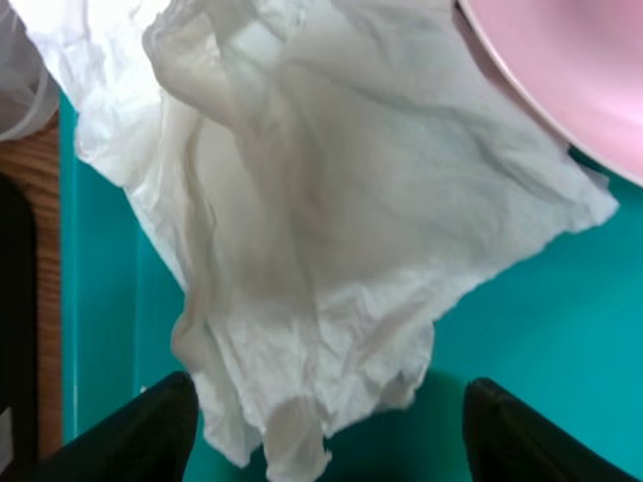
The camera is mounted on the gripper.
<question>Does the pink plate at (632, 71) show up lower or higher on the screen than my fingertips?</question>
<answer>The pink plate at (632, 71) is higher in the shot.</answer>
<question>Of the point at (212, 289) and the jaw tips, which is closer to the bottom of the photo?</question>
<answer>The jaw tips are nearer the bottom of the photo than the point at (212, 289).</answer>
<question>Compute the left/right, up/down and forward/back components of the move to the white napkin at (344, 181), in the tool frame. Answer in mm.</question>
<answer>It's 4 mm right, 38 mm up and 32 mm forward in the gripper's frame.</answer>
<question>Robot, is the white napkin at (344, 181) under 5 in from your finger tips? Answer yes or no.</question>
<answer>yes</answer>
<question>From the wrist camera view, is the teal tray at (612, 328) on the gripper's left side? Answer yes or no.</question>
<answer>no</answer>
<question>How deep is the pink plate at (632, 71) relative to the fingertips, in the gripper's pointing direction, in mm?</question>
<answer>35 mm in the pointing direction.</answer>
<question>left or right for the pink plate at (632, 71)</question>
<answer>Right, no doubt.</answer>
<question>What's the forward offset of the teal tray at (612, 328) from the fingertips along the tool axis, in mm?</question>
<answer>33 mm.</answer>
